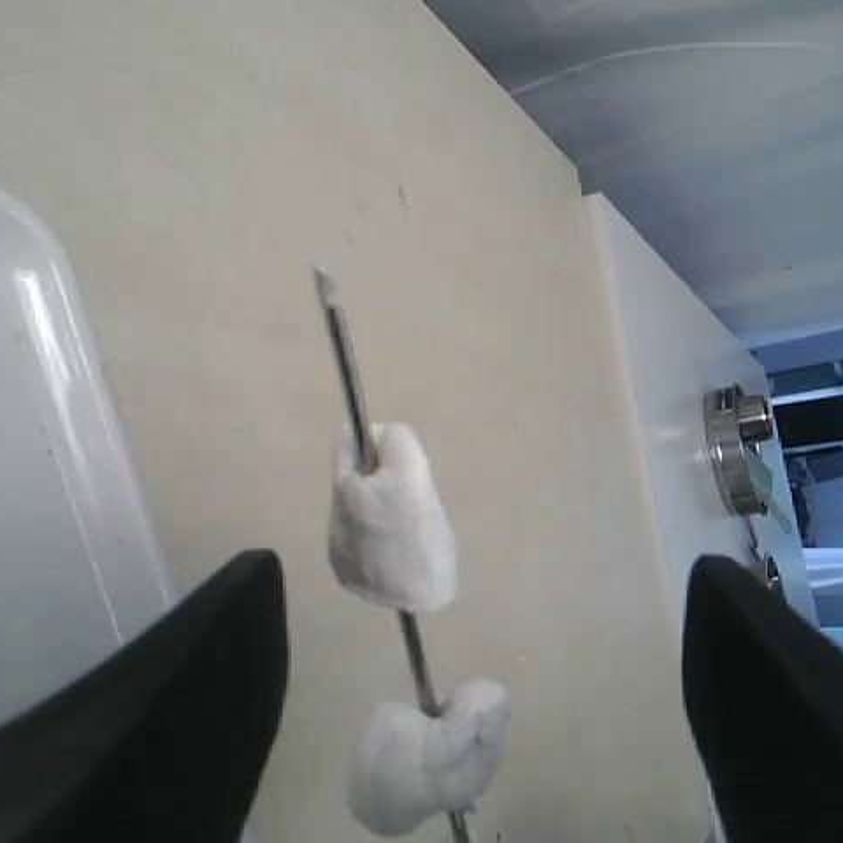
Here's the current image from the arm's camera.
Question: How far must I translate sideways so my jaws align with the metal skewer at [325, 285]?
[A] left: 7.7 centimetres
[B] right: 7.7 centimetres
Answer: A

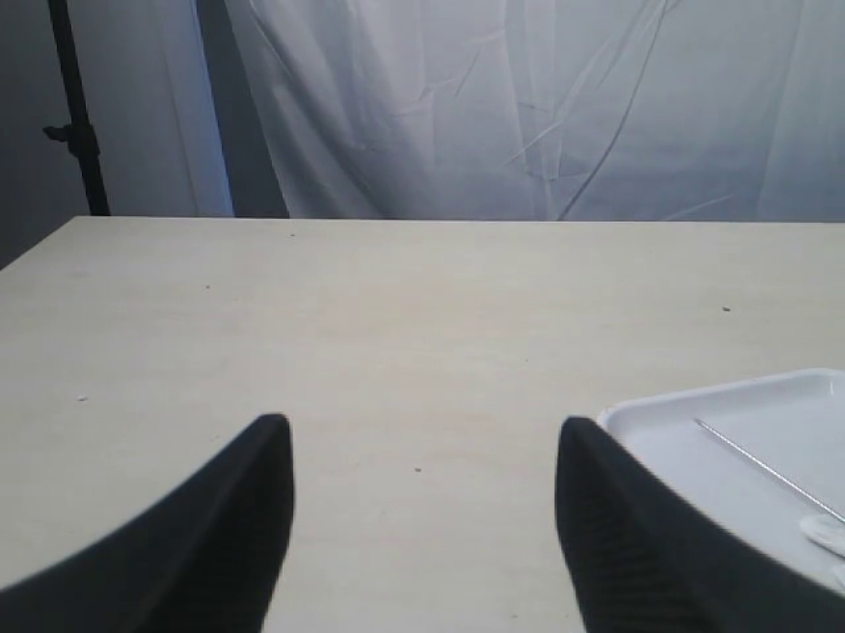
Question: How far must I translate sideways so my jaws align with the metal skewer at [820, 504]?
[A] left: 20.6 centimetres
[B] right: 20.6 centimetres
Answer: B

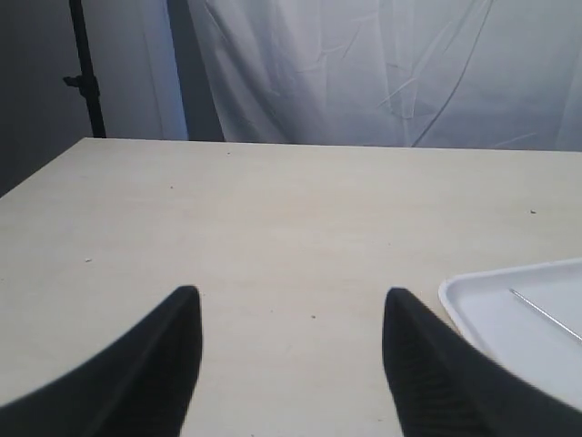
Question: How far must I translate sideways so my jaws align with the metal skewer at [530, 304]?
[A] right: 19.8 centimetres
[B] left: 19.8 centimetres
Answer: A

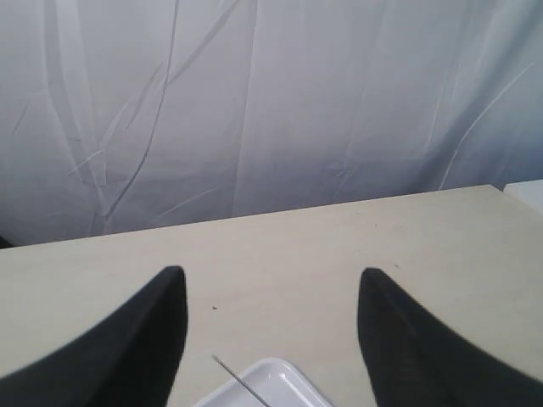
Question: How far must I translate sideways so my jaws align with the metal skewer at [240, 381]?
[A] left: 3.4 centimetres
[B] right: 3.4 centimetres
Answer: A

